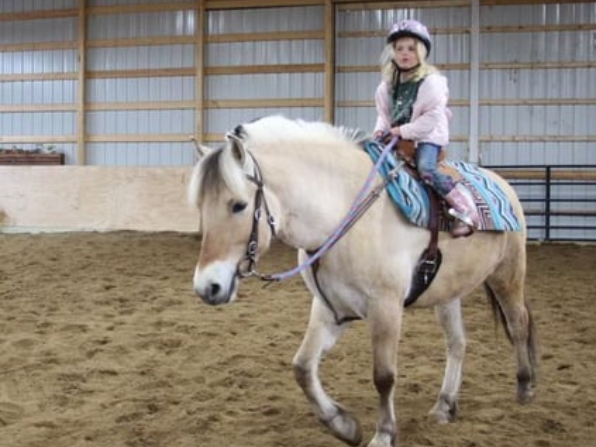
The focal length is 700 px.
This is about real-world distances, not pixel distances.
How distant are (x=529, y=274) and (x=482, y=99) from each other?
549 centimetres

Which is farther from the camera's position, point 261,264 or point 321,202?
point 261,264

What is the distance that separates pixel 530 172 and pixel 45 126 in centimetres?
977

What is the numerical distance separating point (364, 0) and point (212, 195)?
11.6 metres

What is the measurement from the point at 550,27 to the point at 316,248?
11.5m

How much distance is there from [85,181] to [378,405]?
1143cm

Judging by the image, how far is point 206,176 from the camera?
266 centimetres

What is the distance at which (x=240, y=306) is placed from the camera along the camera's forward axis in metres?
6.47

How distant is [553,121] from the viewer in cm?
1299

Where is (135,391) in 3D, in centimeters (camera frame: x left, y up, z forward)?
(91, -94, 386)

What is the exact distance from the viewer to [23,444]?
302cm

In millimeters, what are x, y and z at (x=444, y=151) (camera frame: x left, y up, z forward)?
(-702, 350, 3482)

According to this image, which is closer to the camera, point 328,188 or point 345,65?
point 328,188

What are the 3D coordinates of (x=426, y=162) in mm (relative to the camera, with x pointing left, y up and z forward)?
(-570, 274, 3226)

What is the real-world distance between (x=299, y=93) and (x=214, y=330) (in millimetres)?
8930

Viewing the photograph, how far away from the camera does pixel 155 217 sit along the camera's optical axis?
13.7 metres

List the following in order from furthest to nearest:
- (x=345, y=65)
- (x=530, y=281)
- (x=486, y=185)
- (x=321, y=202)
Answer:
(x=345, y=65), (x=530, y=281), (x=486, y=185), (x=321, y=202)

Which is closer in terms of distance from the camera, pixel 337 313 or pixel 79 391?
pixel 337 313

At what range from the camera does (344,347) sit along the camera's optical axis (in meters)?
5.02

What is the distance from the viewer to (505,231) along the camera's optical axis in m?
3.71

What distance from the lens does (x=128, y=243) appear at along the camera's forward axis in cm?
1138

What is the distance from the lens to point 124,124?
14246 mm

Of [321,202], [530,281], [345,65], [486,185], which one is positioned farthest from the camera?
[345,65]
